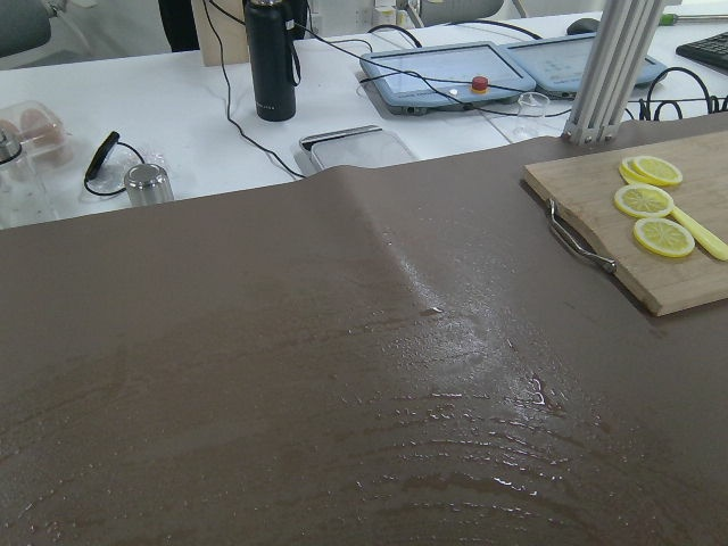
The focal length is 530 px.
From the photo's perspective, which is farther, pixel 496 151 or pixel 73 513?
pixel 496 151

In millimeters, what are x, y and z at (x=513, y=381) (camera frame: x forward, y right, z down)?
(432, 122, 86)

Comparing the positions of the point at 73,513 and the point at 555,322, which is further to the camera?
the point at 555,322

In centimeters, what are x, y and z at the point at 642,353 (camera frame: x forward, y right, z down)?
(45.6, 24.0, 6.7)

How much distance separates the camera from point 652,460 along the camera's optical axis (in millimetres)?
387

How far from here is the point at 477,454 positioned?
0.386 m

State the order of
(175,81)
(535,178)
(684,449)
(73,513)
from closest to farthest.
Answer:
(73,513), (684,449), (535,178), (175,81)

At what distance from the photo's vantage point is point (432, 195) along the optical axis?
61.3cm

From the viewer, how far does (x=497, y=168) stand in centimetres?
65.5

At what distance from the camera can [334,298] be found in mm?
492

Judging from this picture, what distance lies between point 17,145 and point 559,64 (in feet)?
3.176

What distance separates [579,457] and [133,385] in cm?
34.5

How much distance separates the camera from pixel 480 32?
3.982ft

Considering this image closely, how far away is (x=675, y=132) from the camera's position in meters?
0.721

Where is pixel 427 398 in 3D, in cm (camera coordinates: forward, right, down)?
(41.8, 4.9, 9.7)

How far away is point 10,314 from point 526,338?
1.495ft

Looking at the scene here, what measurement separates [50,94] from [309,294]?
79.9cm

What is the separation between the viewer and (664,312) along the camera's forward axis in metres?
0.482

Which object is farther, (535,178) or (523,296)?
(535,178)

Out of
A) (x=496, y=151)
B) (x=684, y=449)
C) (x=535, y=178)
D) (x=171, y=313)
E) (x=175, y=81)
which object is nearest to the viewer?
(x=684, y=449)

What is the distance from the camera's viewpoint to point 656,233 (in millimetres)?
534

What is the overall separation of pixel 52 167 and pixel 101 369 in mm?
520

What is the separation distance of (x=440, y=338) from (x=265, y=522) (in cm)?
20.5
